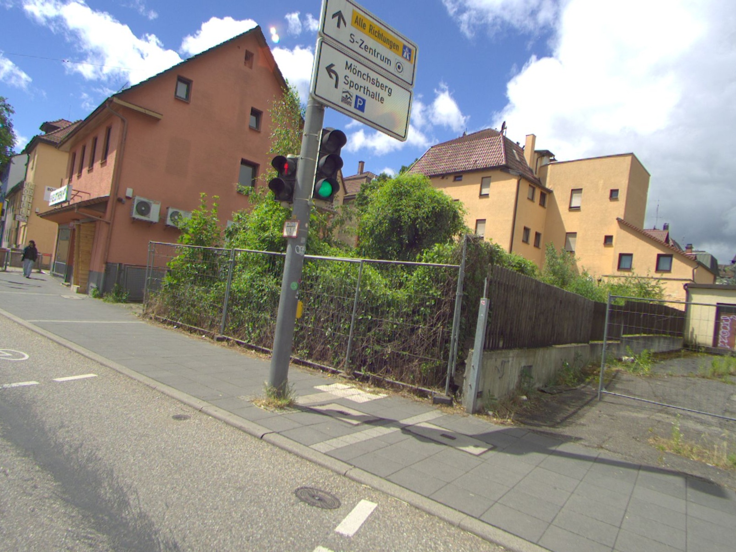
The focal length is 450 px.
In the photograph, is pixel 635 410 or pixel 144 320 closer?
pixel 635 410

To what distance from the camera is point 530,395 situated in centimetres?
800

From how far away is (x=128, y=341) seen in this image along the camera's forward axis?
26.8 ft

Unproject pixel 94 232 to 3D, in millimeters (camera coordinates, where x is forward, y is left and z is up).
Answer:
(16261, 9953, 1525)

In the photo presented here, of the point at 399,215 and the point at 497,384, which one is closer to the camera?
the point at 497,384

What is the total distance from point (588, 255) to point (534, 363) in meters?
28.2

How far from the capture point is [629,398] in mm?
9475

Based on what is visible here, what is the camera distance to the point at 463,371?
6.56m

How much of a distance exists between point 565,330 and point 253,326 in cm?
682

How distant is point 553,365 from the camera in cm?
963

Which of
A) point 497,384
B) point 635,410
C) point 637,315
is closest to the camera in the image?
point 497,384

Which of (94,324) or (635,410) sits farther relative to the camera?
(94,324)

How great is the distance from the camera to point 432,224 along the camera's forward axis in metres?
12.0

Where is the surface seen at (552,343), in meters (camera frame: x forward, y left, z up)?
(9.29, -3.73, -1.32)

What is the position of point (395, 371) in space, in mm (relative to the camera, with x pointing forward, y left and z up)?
(7203, -434, -1464)

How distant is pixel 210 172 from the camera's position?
58.6 feet

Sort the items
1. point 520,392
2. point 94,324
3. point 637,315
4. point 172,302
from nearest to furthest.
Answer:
point 520,392 < point 94,324 < point 172,302 < point 637,315

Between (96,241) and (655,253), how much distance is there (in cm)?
3144

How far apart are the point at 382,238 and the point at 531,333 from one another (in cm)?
536

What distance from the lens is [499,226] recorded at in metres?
33.2

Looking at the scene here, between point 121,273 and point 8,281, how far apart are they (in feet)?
18.4

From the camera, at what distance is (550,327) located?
9134 millimetres

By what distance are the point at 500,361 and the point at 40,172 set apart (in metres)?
35.6
